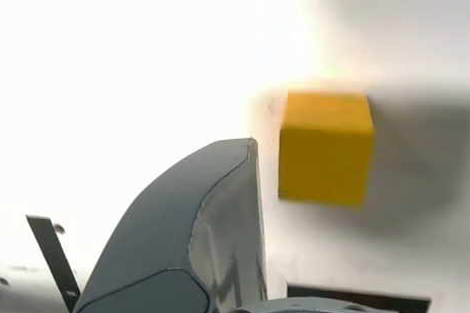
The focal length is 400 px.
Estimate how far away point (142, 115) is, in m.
0.23
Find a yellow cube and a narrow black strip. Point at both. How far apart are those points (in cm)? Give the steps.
Yellow cube: at (326, 132), depth ≈ 16.9 cm
Narrow black strip: at (43, 228), depth ≈ 29.1 cm
Gap across the image ≈ 19.5 cm
Depth gap = 29.1 - 16.9 = 12.2 cm
Straight-line distance = √(gap across the image² + depth gap²) = √(19.5² + 12.2²) = 23.0 cm
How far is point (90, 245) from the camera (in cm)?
29.2
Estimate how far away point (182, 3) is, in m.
0.19
